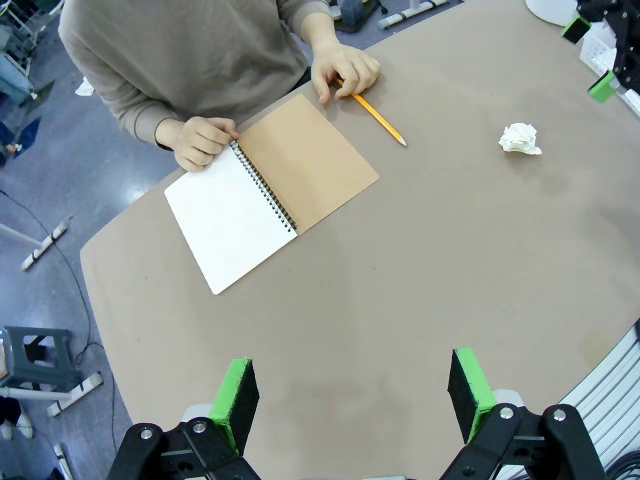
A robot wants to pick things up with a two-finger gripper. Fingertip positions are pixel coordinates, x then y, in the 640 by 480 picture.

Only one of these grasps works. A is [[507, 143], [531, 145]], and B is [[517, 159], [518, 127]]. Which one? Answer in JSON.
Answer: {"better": "B", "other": "too_narrow"}

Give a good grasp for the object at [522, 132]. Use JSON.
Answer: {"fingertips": [[503, 120], [535, 169]]}

